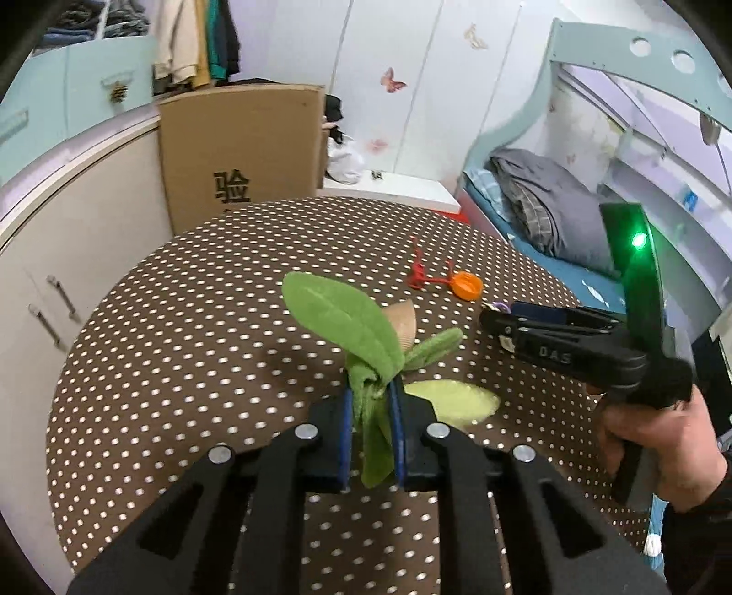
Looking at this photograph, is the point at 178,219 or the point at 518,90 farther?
the point at 518,90

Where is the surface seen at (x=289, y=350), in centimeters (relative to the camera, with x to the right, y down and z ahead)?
(-5.3, 3.0, 18.2)

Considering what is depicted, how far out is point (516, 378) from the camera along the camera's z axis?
0.198 m

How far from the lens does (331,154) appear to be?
3.492 ft

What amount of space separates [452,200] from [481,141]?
0.431m

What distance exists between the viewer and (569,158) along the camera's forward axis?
126.8 centimetres

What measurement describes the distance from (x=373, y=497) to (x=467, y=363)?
0.394 feet

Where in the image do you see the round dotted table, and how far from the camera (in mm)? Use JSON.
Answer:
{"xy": [182, 320], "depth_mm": 179}

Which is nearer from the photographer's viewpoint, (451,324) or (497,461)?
(497,461)

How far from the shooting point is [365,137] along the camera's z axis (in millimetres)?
1220

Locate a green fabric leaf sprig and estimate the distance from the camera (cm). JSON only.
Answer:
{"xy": [338, 315], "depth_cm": 10.4}

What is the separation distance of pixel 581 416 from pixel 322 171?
116.7 centimetres

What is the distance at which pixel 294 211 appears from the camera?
309 mm

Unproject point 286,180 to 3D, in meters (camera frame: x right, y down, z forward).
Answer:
(-0.217, -0.333, 0.674)

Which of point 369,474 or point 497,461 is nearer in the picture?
point 497,461

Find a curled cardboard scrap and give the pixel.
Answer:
(403, 320)

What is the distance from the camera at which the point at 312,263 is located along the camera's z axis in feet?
0.815

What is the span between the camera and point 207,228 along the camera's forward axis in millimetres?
261

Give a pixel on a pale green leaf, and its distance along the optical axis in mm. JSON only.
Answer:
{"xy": [452, 401], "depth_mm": 142}

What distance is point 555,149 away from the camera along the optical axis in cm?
124.4

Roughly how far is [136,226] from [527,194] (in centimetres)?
138.0
